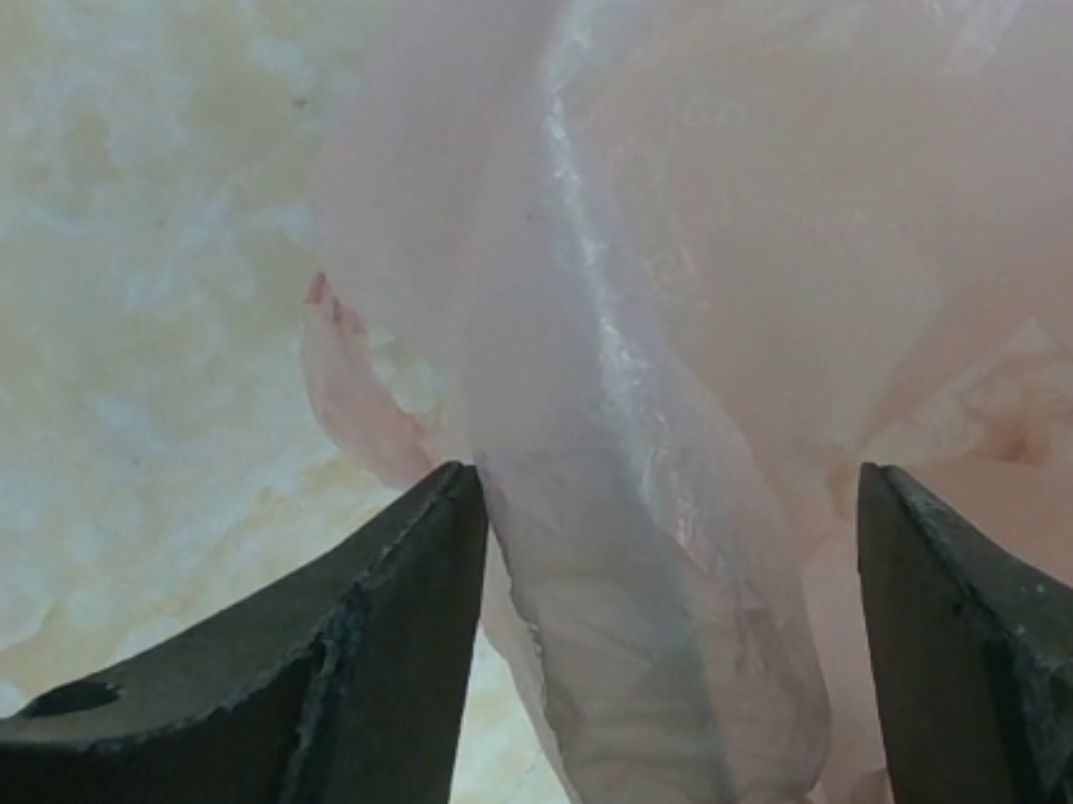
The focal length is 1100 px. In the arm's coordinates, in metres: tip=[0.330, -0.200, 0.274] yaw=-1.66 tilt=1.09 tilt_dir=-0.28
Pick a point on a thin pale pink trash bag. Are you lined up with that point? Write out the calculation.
Thin pale pink trash bag: pixel (937, 67)
Spot straight below the gripper: (668, 493)
Error right in the picture ~ 0.093 m
Error up in the picture ~ 0.107 m
Picture right, in the arm's axes = (cos(yaw), sin(yaw)) = (cos(-1.66), sin(-1.66)) = (-0.089, -0.996)
Picture up, in the arm's axes = (-sin(yaw), cos(yaw)) = (0.996, -0.089)
Move = error right * picture right + error up * picture up = 0.093 * (-0.089, -0.996) + 0.107 * (0.996, -0.089) = (0.098, -0.102) m
Target = tip + move = (0.330, -0.200) + (0.098, -0.102) = (0.428, -0.302) m
Length of the move = sqrt(0.098**2 + (-0.102)**2) = 0.141 m
Lined up (within 0.02 m)? 0.141 >= 0.02, so no
